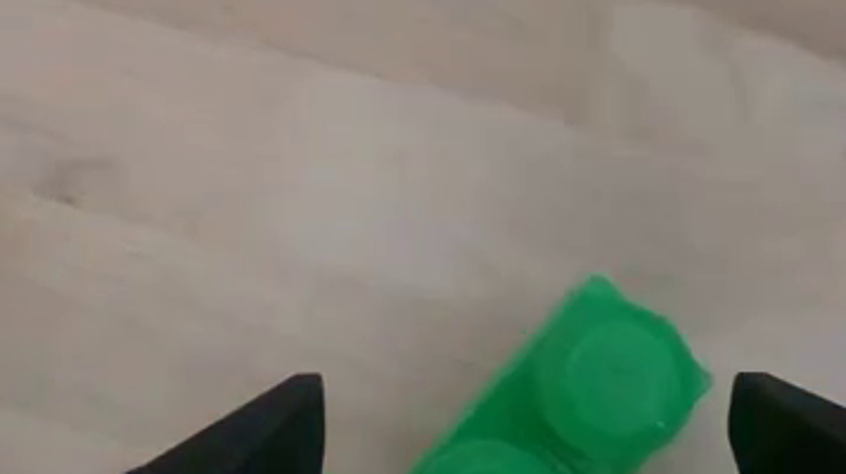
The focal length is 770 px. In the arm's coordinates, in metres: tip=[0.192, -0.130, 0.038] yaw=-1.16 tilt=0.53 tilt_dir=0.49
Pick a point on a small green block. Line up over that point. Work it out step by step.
Small green block: pixel (546, 449)
Where the gripper would land: (523, 398)
Gap right in the image ≈ 0.003 m
Gap up in the image ≈ -0.008 m
Image right, in the arm's axes = (cos(yaw), sin(yaw)) = (cos(-1.16), sin(-1.16)) = (0.399, -0.917)
Image up, in the arm's axes = (-sin(yaw), cos(yaw)) = (0.917, 0.399)
Move = gap right × image right + gap up × image up = 0.003 × (0.399, -0.917) + (-0.008) × (0.917, 0.399) = (-0.006, -0.006) m
New position = tip + move = (0.192, -0.130) + (-0.006, -0.006) = (0.186, -0.136) m
Length of the move = √((-0.006)² + (-0.006)²) = 0.008 m
Lined up before moving (within 0.02 m)? 0.008 < 0.02, so yes
